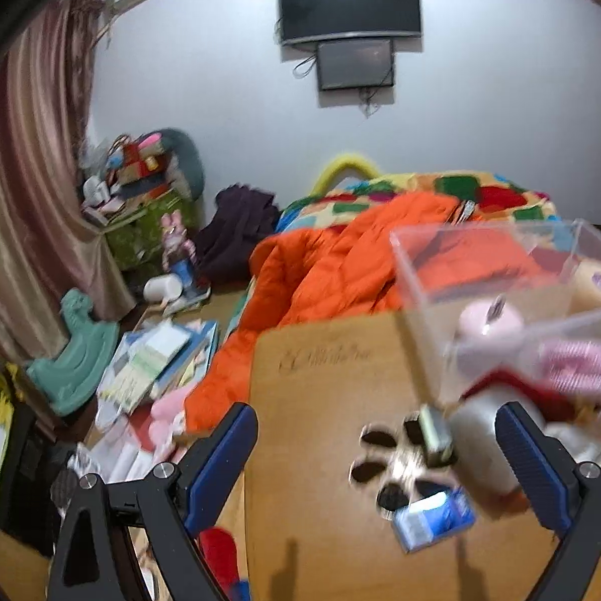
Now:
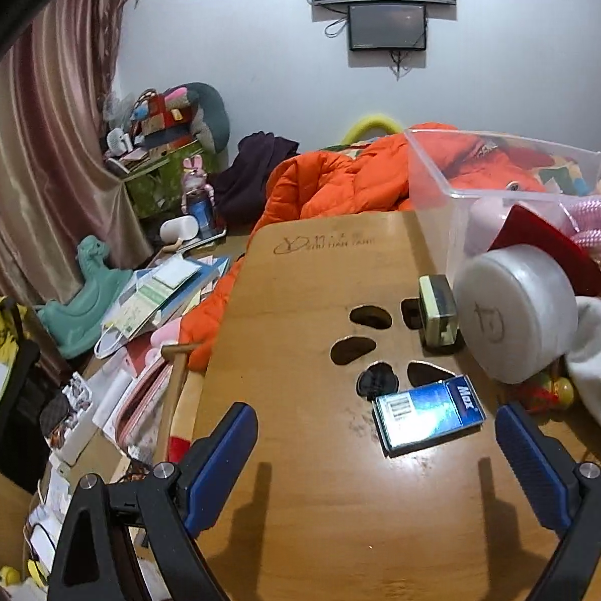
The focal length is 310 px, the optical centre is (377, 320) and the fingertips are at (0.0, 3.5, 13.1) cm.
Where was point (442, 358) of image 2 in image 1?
[441, 470]
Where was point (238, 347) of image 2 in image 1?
[267, 472]
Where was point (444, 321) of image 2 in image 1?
[442, 447]
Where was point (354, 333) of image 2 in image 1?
[367, 456]
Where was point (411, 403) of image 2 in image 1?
[421, 515]
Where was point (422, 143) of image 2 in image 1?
[408, 252]
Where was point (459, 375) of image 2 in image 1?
[456, 488]
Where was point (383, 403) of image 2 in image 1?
[400, 517]
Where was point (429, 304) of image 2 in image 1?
[429, 435]
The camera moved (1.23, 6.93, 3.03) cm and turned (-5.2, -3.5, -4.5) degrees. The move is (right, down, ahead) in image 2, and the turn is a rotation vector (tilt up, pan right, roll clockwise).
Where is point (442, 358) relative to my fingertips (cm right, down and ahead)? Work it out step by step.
In image 1: (441, 470)
Lens distortion: too large to triangulate
Estimated depth ≈ 17.0 cm
Right of the camera = (x − centre x) × depth ÷ focal length = (442 − 377) × 17.0 ÷ 310 = 3.6 cm
Down from the camera = (y − centre y) × depth ÷ focal length = (358 − 320) × 17.0 ÷ 310 = 2.1 cm
From the fingertips = (right, down, depth) − fingertips = (3.6, 2.1, 17.0) − (0.0, 3.5, 13.1) = (3.6, -1.4, 3.9) cm
If I closed now, would that point be between the fingertips? no
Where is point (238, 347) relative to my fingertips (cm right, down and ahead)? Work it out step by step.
In image 1: (267, 472)
Lens distortion: too large to triangulate
Estimated depth ≈ 18.1 cm
Right of the camera ≈ -8.8 cm
Down from the camera ≈ 1.7 cm
From the fingertips = (right, down, depth) − fingertips = (-8.8, 1.7, 18.1) − (0.0, 3.5, 13.1) = (-8.8, -1.8, 5.0) cm
If I closed now, would that point be between the fingertips? no
